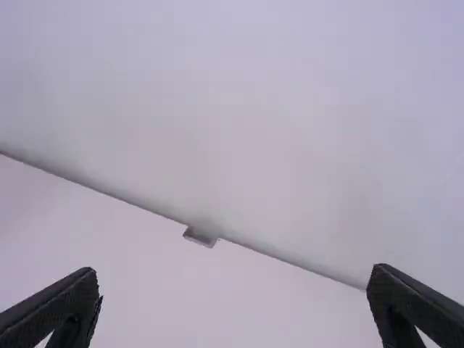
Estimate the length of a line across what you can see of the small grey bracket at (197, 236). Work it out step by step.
Physical span: about 6.4 cm
Edges: (185, 231), (214, 243)
Span in the image = sqrt((214 - 185)^2 + (243 - 231)^2) = 31 px
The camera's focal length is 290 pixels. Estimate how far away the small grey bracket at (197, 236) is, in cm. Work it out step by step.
Depth = focal length * physical span / span in the image = 290 * 6.4 / 31 = 59.9 cm
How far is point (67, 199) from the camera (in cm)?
58.7
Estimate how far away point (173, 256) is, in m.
0.51
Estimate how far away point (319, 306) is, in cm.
47.2
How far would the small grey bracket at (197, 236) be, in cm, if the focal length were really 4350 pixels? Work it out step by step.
Depth = focal length * physical span / span in the image = 4350 * 6.4 / 31 = 898.1 cm
